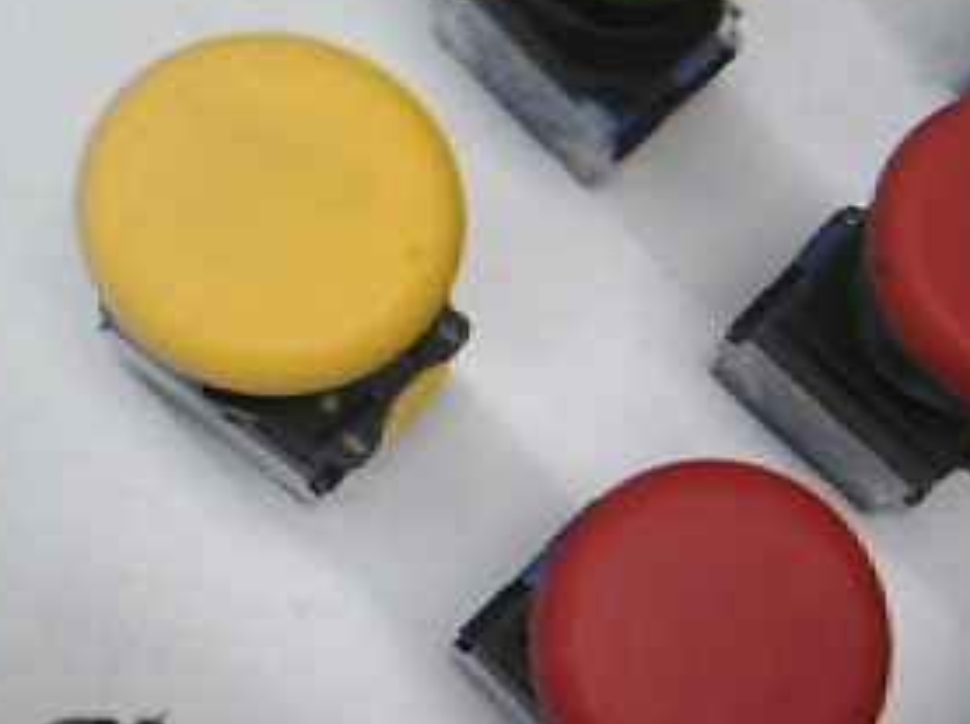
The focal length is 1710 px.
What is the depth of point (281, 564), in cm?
24.1
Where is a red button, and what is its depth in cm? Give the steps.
Pixel: (709, 610)
Edges: (530, 647), (887, 647)
Apparent size = 887 − 530 = 357 px
Physical size ≈ 3.8 cm
Depth = focal length × physical size / apparent size = 1710 × 3.8 / 357 = 18.2 cm
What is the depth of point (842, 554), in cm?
18.3
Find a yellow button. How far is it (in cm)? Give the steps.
Pixel: (271, 190)
Edges: (82, 215), (463, 215)
Apparent size = 463 − 82 = 381 px
Physical size ≈ 3.8 cm
Depth = focal length × physical size / apparent size = 1710 × 3.8 / 381 = 17.1 cm
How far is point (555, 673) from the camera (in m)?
0.17
